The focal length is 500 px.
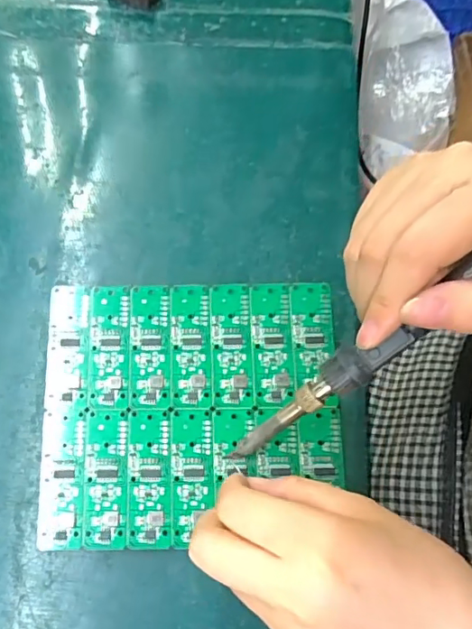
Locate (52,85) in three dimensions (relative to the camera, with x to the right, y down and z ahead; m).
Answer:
(-0.118, -0.135, 0.334)

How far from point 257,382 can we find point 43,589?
15.1 centimetres

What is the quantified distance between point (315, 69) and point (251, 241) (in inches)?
4.92

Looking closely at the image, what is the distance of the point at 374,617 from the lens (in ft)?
0.545

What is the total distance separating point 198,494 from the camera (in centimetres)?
23.7

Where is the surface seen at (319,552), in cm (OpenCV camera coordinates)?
(2.8, 8.6, 16.9)

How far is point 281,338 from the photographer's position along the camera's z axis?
10.77 inches

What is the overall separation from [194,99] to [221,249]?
10.4cm

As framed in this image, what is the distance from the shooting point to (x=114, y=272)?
0.963 ft

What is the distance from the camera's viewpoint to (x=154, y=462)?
0.241m

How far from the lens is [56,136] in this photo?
1.056 feet

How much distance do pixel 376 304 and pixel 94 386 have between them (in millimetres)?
142

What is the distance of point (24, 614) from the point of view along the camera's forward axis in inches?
8.49

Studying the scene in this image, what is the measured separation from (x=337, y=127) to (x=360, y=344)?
18.2 cm

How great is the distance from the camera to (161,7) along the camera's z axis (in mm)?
362

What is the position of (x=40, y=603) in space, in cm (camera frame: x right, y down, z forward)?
(-9.8, 14.5, 21.9)

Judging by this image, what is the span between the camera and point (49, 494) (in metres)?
0.228
